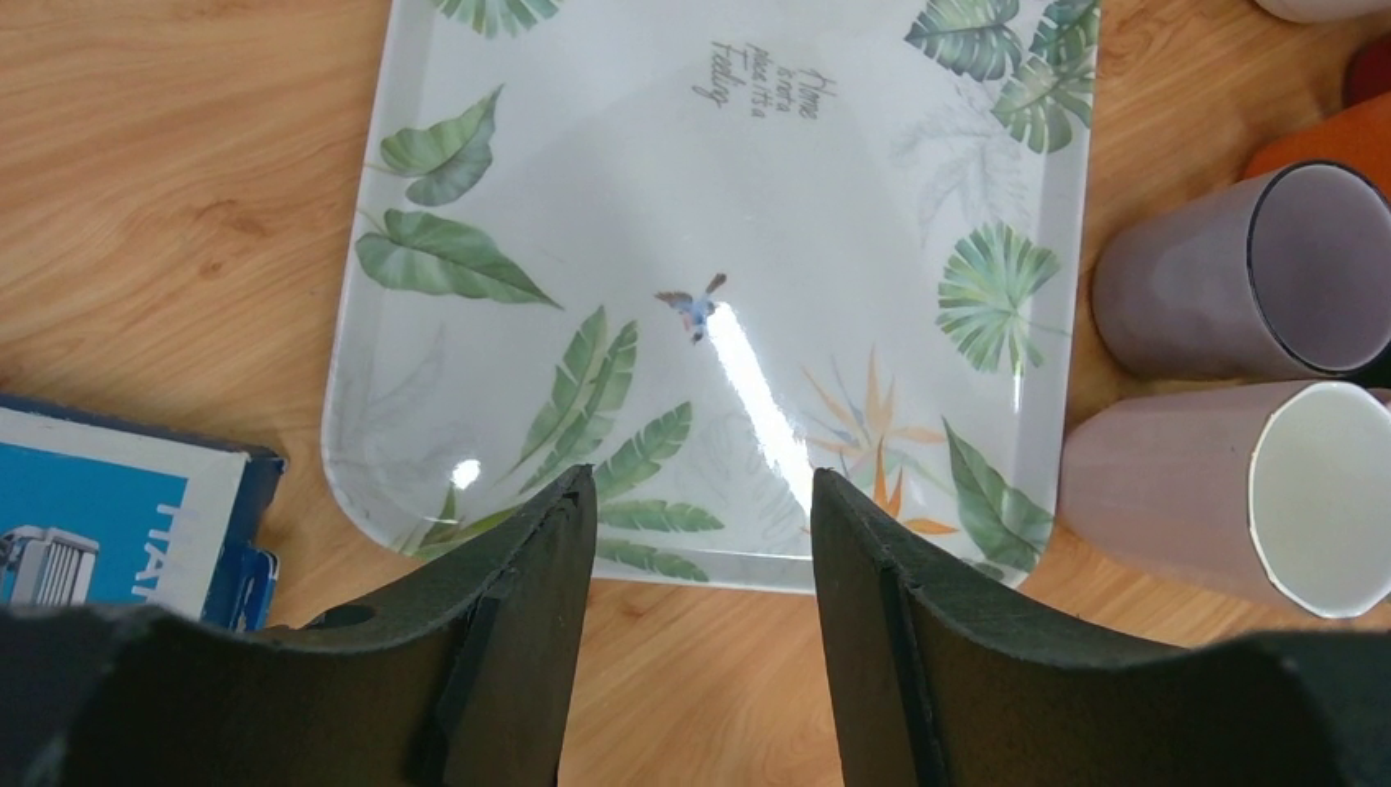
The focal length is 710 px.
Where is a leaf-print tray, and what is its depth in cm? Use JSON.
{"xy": [712, 282], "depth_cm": 29.8}
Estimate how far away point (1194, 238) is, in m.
0.301
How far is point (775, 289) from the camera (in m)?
0.305
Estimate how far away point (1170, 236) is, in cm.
31.6
